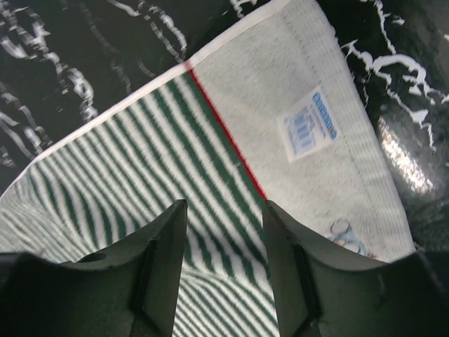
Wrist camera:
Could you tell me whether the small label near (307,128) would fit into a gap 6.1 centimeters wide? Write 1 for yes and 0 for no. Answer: 1
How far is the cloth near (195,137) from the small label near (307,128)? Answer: 8.6 centimeters.
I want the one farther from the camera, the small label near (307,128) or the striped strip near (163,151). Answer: The striped strip.
